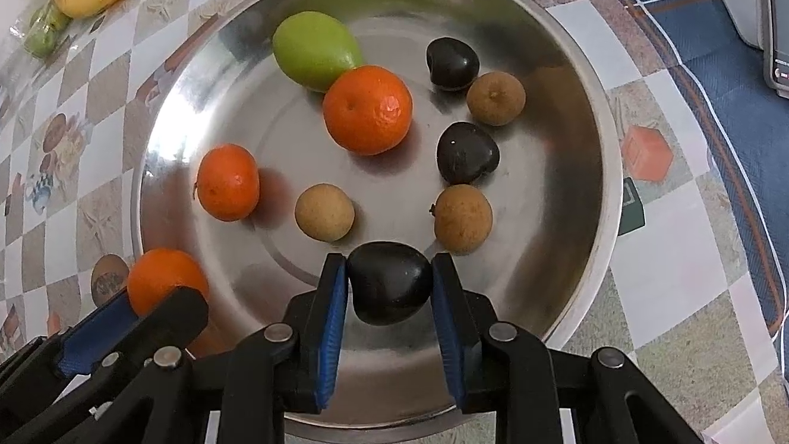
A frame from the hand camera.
If the steel plate located at 552,192 were shoved to the right across the picture, would it head toward the edge or the middle?
the edge

At a constant speed, which of the green fruit located at 315,47 or the dark fruit located at 391,278 would the camera reach sooner if heading straight for it?
the dark fruit

If a depth cutoff kept only the closer of the dark fruit located at 391,278 and the green fruit located at 315,47, would the dark fruit located at 391,278 be cut out?
no

